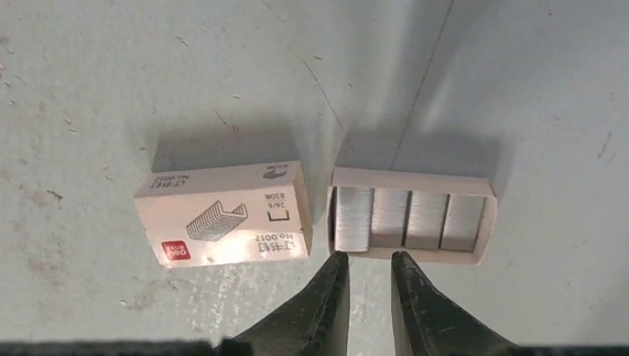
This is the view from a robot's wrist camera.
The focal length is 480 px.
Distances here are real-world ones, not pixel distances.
From the point at x=560, y=268 to the point at x=368, y=260 it is 0.08 metres.
In this image, the depth of the point at x=368, y=260 is roughly 0.18 metres.
Of the point at x=560, y=268 and the point at x=108, y=330, nearest the camera position is the point at x=560, y=268.
